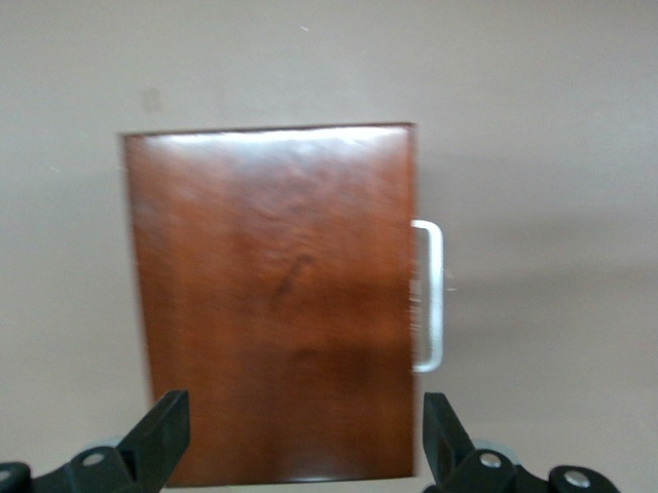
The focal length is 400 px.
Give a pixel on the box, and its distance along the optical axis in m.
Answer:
(272, 309), 0.367 m

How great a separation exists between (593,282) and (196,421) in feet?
1.855

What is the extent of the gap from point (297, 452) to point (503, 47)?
0.559m

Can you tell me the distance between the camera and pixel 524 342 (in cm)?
59.5

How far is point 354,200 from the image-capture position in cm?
35.3

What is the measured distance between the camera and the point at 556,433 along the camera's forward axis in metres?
0.619

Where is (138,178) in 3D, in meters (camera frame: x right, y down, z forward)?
(-0.170, -0.064, 0.348)

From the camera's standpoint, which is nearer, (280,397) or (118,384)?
(280,397)

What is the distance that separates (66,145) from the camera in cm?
54.4

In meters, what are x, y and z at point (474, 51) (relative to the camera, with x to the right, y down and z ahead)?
(0.191, -0.268, 0.532)

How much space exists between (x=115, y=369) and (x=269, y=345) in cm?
35.7

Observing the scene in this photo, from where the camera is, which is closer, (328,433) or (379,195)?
(379,195)

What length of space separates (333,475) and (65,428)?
0.465 meters

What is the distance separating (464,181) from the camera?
0.558 meters

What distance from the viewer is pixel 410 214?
355 mm

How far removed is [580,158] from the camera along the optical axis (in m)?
0.555

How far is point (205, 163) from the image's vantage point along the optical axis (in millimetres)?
346
